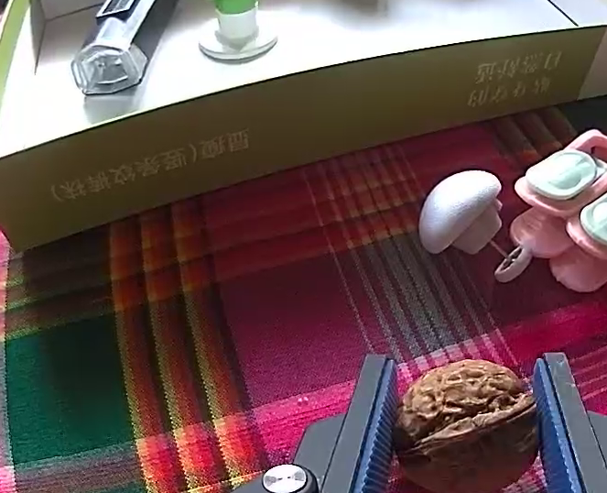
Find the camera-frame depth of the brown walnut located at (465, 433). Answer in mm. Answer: 98mm
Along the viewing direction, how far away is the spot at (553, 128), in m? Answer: 0.180m
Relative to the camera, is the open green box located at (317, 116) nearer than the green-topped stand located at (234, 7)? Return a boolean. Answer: true
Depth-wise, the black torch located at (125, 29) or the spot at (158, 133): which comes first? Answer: the spot at (158, 133)
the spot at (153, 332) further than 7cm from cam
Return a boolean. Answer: true
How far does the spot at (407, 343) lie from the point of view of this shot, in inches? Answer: 5.4in
